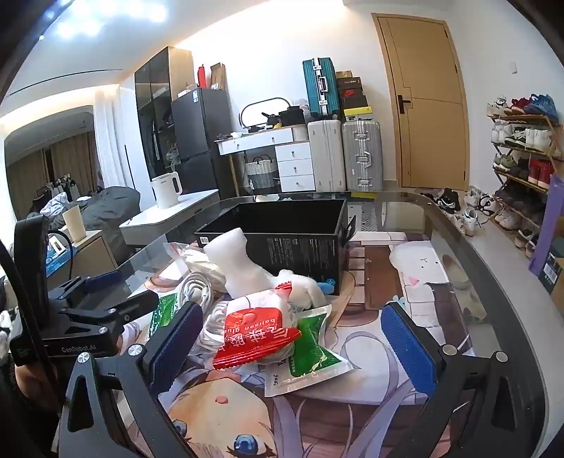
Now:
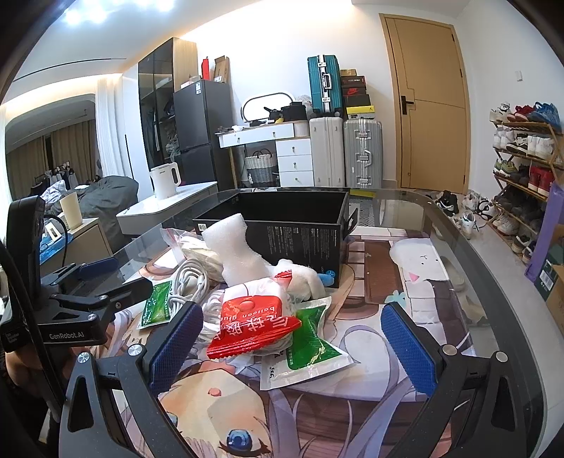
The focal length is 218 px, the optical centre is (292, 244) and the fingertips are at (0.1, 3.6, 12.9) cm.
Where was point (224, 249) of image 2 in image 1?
[226, 262]
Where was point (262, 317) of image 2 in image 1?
[263, 329]
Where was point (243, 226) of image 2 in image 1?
[243, 240]
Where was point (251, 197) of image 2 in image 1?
[252, 207]
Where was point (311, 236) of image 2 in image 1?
[310, 247]
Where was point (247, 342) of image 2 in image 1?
[250, 353]
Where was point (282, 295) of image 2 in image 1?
[283, 307]
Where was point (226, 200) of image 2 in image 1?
[227, 211]
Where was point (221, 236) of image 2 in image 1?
[222, 250]
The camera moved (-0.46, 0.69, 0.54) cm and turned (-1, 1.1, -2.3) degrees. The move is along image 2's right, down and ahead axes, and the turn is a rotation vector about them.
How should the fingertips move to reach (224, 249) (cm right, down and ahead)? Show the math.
Same point in image 1: (226, 262)
Lens distortion: small
Without the rotation = (226, 262) rotated by (1, -1.1, 2.3) degrees = (221, 256)
Disparity in y = 256 - 249 = 7 px, too small to triangulate
Depth by eye ≈ 18.0 cm
Right of the camera ≈ -5.8 cm
Down from the camera ≈ 0.5 cm
From the fingertips = (right, down, depth) - fingertips = (-5.8, 0.5, 18.0) - (0.1, 3.6, 12.9) = (-5.9, -3.1, 5.1) cm
Is that point where the fingertips would close? no
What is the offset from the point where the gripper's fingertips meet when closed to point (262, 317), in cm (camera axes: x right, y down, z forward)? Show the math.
Same point in image 1: (263, 329)
Lens distortion: small
Without the rotation = (263, 329) rotated by (1, -1.1, 2.3) degrees = (256, 324)
Disparity in y = 324 - 317 = 7 px, too small to triangulate
Depth by eye ≈ 12.1 cm
Right of the camera ≈ -1.8 cm
Down from the camera ≈ 4.3 cm
From the fingertips = (right, down, depth) - fingertips = (-1.8, 4.3, 12.1) - (0.1, 3.6, 12.9) = (-1.9, 0.7, -0.8) cm
Is that point where the fingertips would close? yes
